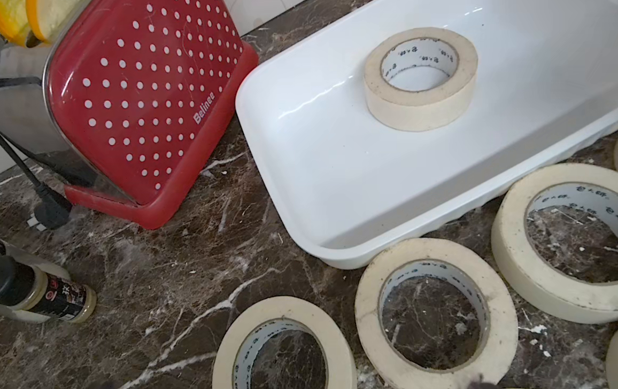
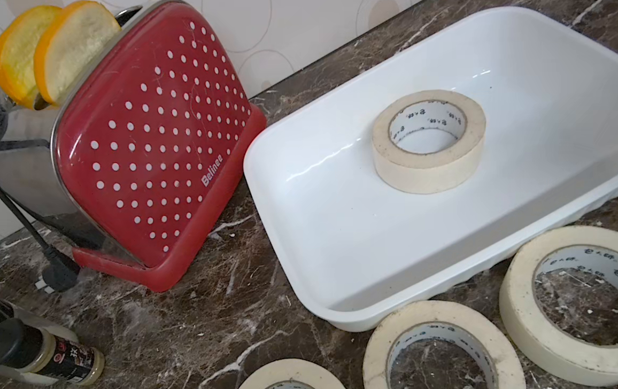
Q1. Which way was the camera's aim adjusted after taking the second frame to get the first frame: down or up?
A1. down

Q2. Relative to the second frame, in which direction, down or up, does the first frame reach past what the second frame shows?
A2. down

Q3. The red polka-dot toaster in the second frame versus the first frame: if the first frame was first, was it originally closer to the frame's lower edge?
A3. no

